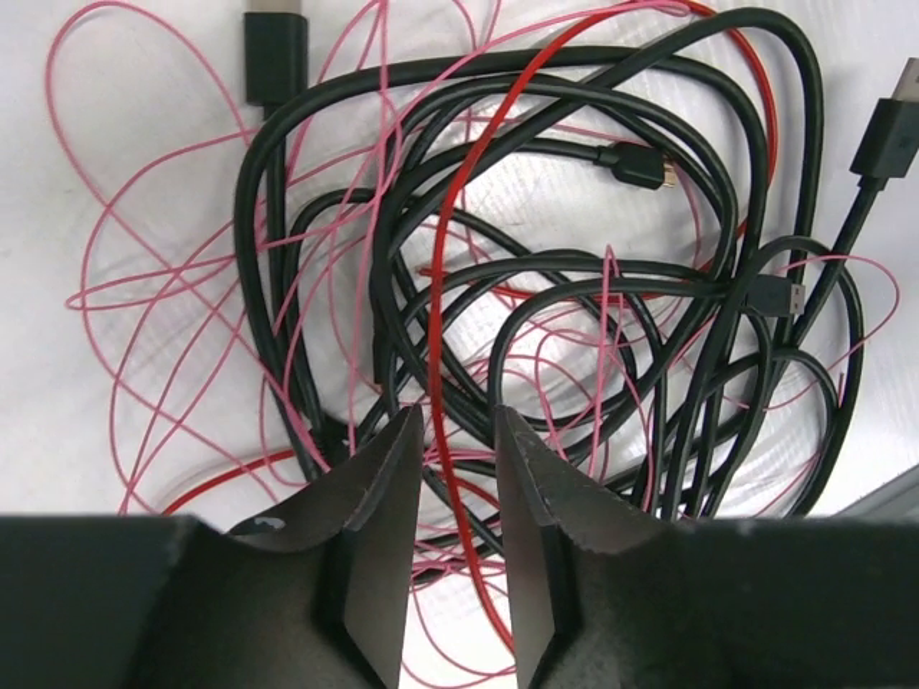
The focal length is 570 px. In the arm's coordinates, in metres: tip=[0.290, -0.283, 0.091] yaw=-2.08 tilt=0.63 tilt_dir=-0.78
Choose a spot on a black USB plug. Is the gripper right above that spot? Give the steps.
Black USB plug: pixel (888, 150)
Where the gripper would land: (431, 365)
Offset right in the picture ≈ 0.170 m
Offset up in the picture ≈ 0.072 m
Picture right, in the arm's axes = (cos(yaw), sin(yaw)) = (cos(-2.08), sin(-2.08)) = (-0.487, -0.873)
Picture up, in the arm's axes = (-sin(yaw), cos(yaw)) = (0.873, -0.487)
Move = offset right × picture right + offset up × picture up = 0.170 × (-0.487, -0.873) + 0.072 × (0.873, -0.487) = (-0.020, -0.183) m
Target = tip + move = (0.290, -0.283) + (-0.020, -0.183) = (0.270, -0.466) m
Distance to move = √((-0.020)² + (-0.183)²) = 0.184 m
Lined up (within 0.02 m)? 0.184 ≥ 0.02, so no
